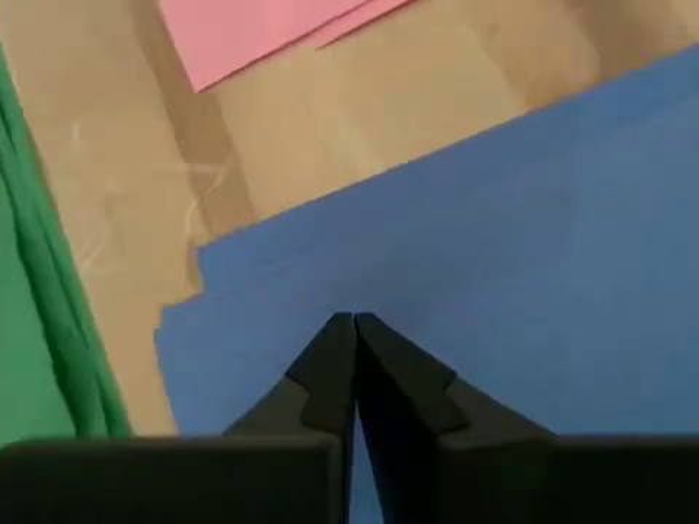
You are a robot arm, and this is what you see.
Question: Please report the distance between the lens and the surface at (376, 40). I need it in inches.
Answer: 5.0 inches

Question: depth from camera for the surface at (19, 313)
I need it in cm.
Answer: 12.0 centimetres

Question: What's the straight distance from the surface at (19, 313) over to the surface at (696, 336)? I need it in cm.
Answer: 15.9 centimetres

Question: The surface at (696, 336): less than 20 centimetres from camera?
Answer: Yes

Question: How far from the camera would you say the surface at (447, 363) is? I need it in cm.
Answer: 10.3 centimetres

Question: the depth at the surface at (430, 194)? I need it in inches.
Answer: 4.5 inches

